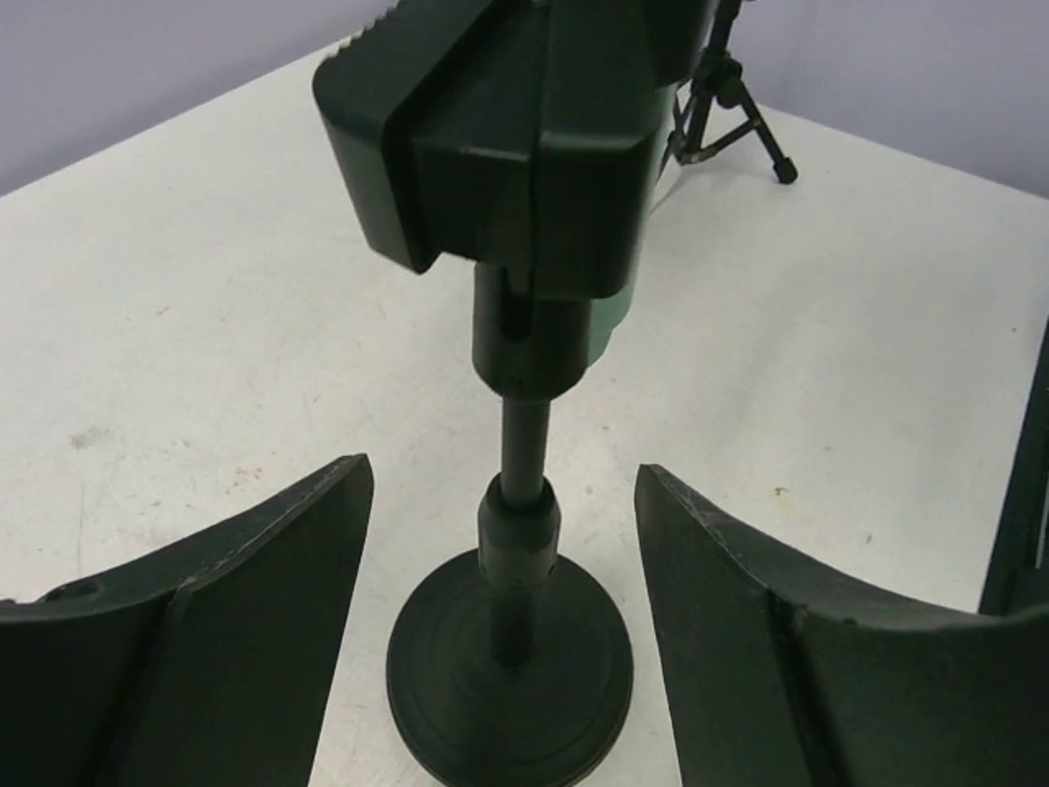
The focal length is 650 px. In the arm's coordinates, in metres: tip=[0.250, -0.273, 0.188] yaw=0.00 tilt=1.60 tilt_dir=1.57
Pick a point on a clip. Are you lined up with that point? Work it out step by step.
Clip: pixel (508, 148)
Where the gripper would land, going straight down: (499, 475)
Error right in the picture ≈ 0.001 m
Error up in the picture ≈ -0.020 m (as if seen from straight overhead; perspective puts the point's pixel above the landing spot)
Picture right, in the arm's axes = (cos(yaw), sin(yaw)) = (cos(0.00), sin(0.00)) = (1.000, 0.000)
Picture up, in the arm's axes = (-sin(yaw), cos(yaw)) = (0.000, 1.000)
Move = error right · picture right + error up · picture up = 0.001 · (1.000, 0.000) + (-0.020) · (0.000, 1.000) = (0.001, -0.020) m
Target = tip + move = (0.250, -0.273) + (0.001, -0.020) = (0.251, -0.293) m
Distance to move = √(0.001² + (-0.020)²) = 0.02002 m
Lined up (within 0.02 m)? 0.02002 ≥ 0.02, so no
